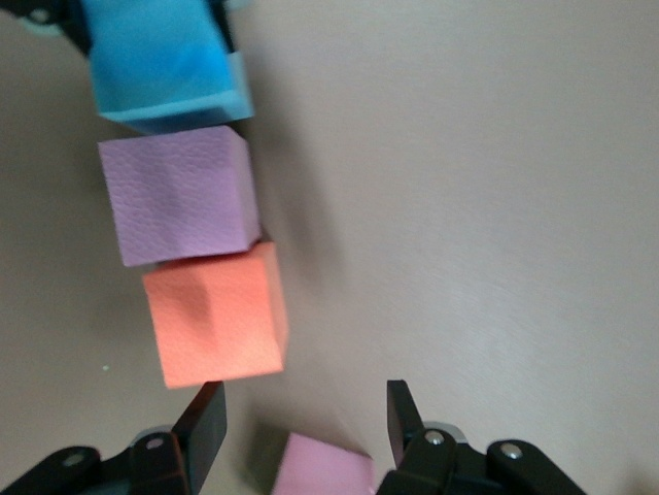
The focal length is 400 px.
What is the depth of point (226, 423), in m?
0.157
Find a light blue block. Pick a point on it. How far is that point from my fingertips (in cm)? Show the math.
Where the fingertips would meet: at (305, 394), depth: about 16.4 cm
Light blue block: at (166, 76), depth: about 17.6 cm
Forward = object depth - fingertip depth = 17.6 - 16.4 = 1.2 cm
Right of the fingertips: about -6.3 cm
Down from the fingertips: about -13.6 cm
Straight-line distance = sqrt(forward^2 + right^2 + down^2) = sqrt(1.2^2 + (-6.3)^2 + (-13.6)^2) = 15.0 cm
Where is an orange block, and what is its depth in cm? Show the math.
Position in the image: (218, 311)
Edge pixels: (208, 257), (229, 378)
Span in the image = sqrt((229 - 208)^2 + (378 - 257)^2) = 123 px
Physical span: about 6.2 cm
Distance from the camera = focal length * physical span / span in the image = 400 * 6.2 / 123 = 20.2 cm
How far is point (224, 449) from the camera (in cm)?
27.1
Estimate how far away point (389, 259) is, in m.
0.252
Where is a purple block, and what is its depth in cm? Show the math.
Position in the image: (181, 186)
Edge pixels: (172, 134), (188, 257)
Span in the image = sqrt((188 - 172)^2 + (257 - 134)^2) = 124 px
Physical span: about 5.8 cm
Distance from the camera = focal length * physical span / span in the image = 400 * 5.8 / 124 = 18.7 cm
